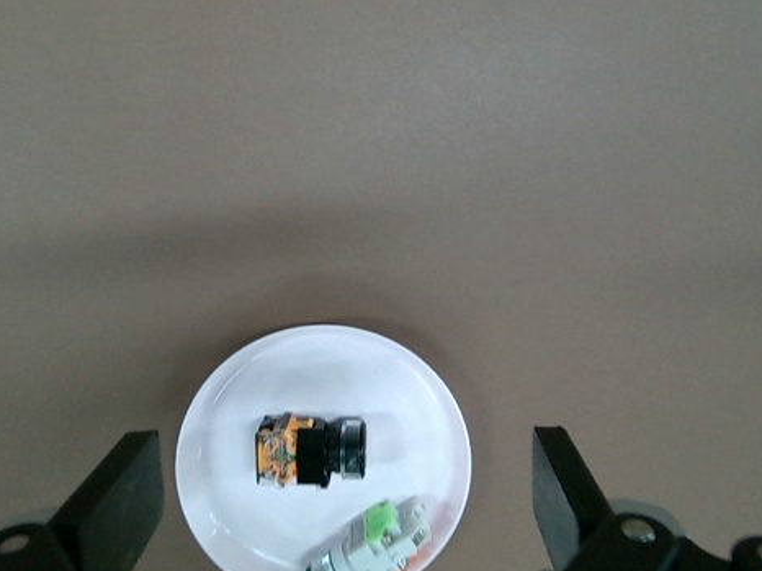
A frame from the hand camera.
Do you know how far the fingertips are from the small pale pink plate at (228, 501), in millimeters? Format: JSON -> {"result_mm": 292}
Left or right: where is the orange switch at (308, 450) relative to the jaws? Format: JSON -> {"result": "left"}
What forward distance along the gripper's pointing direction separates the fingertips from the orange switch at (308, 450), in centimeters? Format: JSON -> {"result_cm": 20.5}
